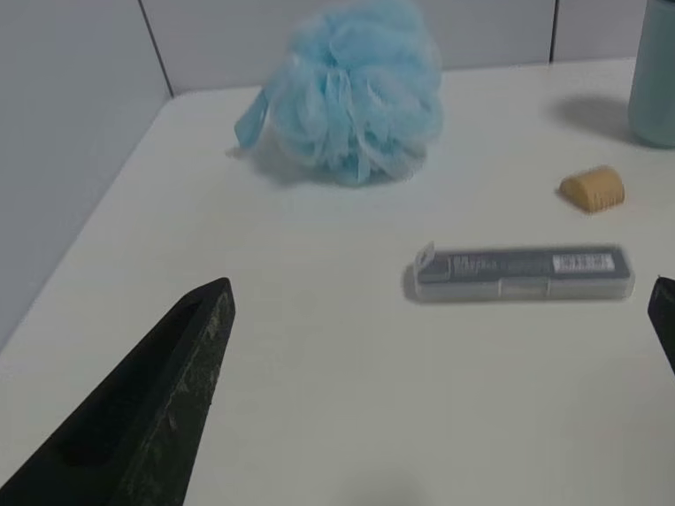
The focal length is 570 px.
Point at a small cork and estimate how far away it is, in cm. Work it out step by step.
Position in the image: (590, 187)
Edges: (568, 199), (621, 181)
Span in the image = √((621 − 568)² + (199 − 181)²) = 56 px
Real span ≈ 3.7 cm
Distance from the camera = focal length × real span / span in the image = 570 × 3.7 / 56 = 37.7 cm
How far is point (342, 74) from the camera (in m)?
0.384
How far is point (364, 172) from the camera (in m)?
0.424
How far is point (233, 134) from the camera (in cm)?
51.9
